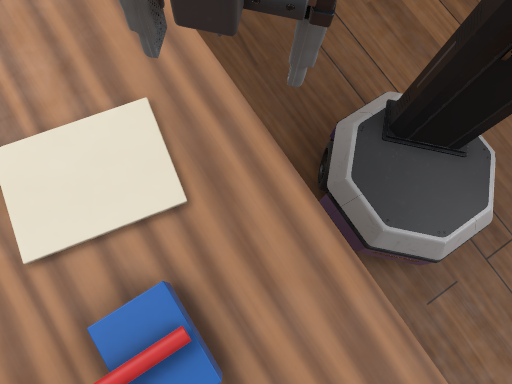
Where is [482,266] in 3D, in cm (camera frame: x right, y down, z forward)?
(74.7, 24.6, 139.5)

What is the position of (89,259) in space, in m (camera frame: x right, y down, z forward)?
(-0.196, 0.080, 0.499)

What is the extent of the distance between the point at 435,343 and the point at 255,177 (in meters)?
1.08

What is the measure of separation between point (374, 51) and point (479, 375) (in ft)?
3.77

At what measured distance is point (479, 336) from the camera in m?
1.34

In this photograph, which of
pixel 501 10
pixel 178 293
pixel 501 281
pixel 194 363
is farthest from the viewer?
pixel 501 281

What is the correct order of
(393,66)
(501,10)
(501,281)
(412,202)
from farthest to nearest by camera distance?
(393,66) → (501,281) → (412,202) → (501,10)

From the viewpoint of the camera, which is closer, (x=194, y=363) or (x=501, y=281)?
(x=194, y=363)

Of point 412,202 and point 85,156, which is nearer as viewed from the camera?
point 85,156

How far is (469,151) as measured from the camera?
1.22 meters

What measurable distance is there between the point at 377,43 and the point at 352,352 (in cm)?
136.7

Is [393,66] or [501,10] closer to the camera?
[501,10]

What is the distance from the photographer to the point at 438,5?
5.400 ft

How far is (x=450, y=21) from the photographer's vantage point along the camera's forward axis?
5.350 ft

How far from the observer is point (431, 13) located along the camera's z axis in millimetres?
1635

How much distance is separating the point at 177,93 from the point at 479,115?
2.554 ft

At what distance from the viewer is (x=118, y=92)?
555 millimetres

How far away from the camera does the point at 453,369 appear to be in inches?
51.47

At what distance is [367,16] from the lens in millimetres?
1613

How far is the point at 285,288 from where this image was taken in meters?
0.50

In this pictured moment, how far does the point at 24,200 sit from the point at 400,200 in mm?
951

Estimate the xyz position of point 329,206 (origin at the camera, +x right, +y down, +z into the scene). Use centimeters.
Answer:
(22.5, 4.4, 129.6)

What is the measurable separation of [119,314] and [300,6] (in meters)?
0.36
